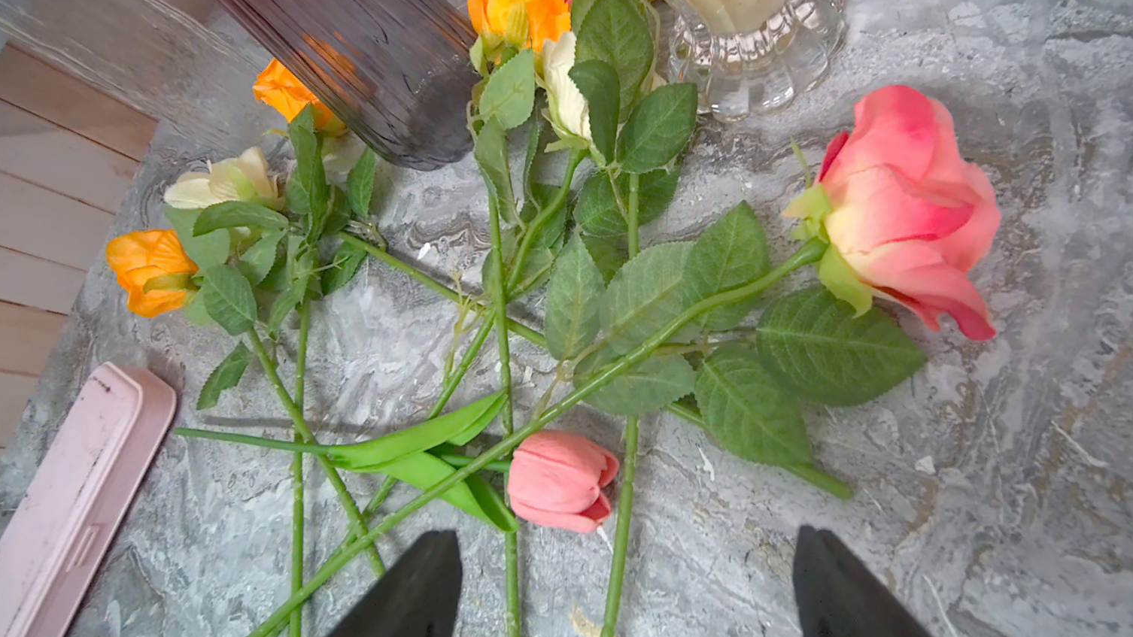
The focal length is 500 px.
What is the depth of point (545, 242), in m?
0.274
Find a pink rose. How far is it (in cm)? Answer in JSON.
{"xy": [912, 213], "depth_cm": 16.4}
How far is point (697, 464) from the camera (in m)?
0.219
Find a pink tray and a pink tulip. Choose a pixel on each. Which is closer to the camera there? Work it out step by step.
Pink tray: at (104, 420), depth ≈ 37.0 cm
Pink tulip: at (561, 470), depth ≈ 20.9 cm
Depths: 20.9 < 37.0
Closer: pink tulip
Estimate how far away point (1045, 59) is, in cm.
21.2
